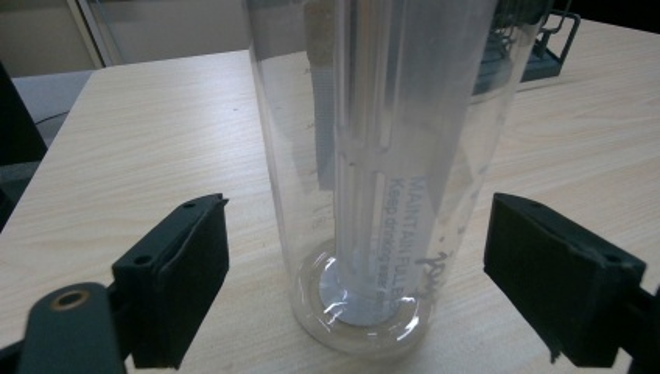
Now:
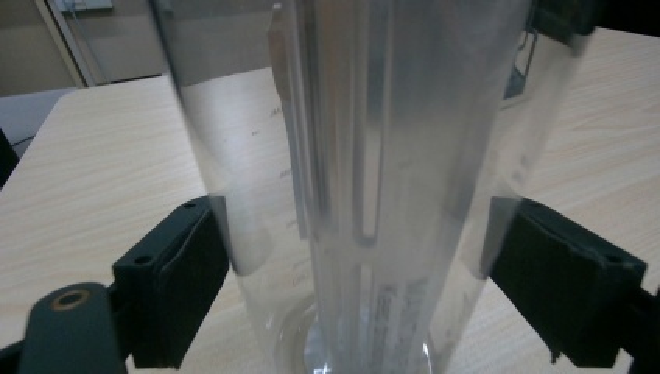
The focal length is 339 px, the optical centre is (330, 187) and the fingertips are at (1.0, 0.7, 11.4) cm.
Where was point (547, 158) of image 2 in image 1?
[547, 141]
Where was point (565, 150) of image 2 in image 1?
[565, 135]
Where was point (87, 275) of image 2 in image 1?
[129, 221]
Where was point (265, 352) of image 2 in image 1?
[287, 285]
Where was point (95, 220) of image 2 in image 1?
[133, 178]
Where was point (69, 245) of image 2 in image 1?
[111, 197]
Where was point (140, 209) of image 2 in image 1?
[173, 170]
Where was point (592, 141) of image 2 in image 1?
[592, 128]
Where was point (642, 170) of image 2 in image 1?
[635, 155]
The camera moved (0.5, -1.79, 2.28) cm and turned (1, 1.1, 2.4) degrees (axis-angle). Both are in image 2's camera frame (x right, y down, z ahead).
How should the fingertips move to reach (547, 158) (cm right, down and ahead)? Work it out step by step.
Same point in image 1: (547, 141)
Lens distortion: small
Without the rotation = (547, 141) rotated by (-1, -1.1, -2.4) degrees = (535, 139)
Parallax in y = 139 - 158 = -19 px
Pixels from centre = 139 - 187 = -48 px
Depth = (focal length * move down - pixels from centre * move ahead) / parallax = (339 * (-1.79) - (-48) * 2.28) / (-19) = (-606.81 - (-109.44)) / (-19) = -497.37 / (-19) = 26.2 cm
Right of the camera = (x - centre x) * depth / focal length = (547 - 330) * 26.2 / 339 = 16.8 cm
Down from the camera = (y - centre y) * depth / focal length = (158 - 187) * 26.2 / 339 = -2.2 cm
Offset = (right, down, depth) - fingertips = (16.8, -2.2, 26.2) - (1.0, 0.7, 11.4) = (15.8, -2.9, 14.8) cm
If I closed now, would that point be between the fingertips? no
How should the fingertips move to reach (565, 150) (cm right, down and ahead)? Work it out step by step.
Same point in image 1: (565, 135)
Lens distortion: small
Without the rotation = (565, 135) rotated by (-1, -1.1, -2.4) degrees = (553, 132)
Parallax in y = 132 - 150 = -18 px
Pixels from centre = 132 - 187 = -55 px
Depth = (focal length * move down - pixels from centre * move ahead) / parallax = (339 * (-1.79) - (-55) * 2.28) / (-18) = (-606.81 - (-125.4)) / (-18) = -481.41 / (-18) = 26.7 cm
Right of the camera ≈ 18.7 cm
Down from the camera ≈ -3.0 cm
Offset = (right, down, depth) - fingertips = (18.7, -3.0, 26.7) - (1.0, 0.7, 11.4) = (17.7, -3.7, 15.3) cm
If I closed now, would that point be between the fingertips? no
